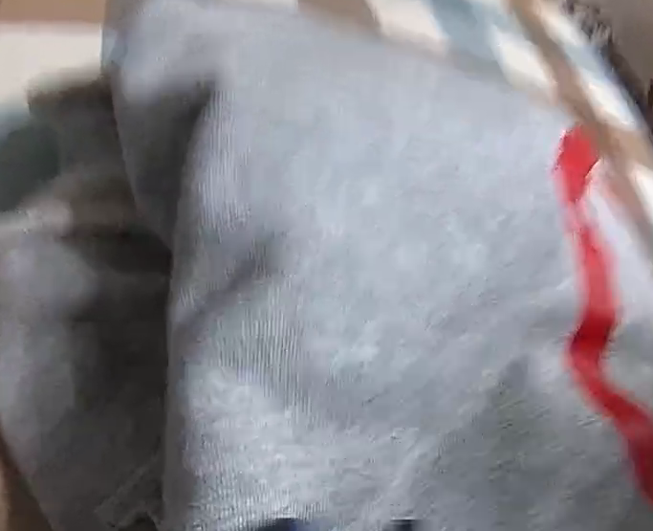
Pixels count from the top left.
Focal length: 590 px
The estimated depth of the point at (646, 394) from the camera is 21 cm.
The point at (518, 402) lies at roughly 18 cm from the camera.
The distance from the camera to the point at (463, 245) is 19 cm.
Relative to the camera, the point at (427, 371) is deeper than the point at (194, 376) by 3 cm.
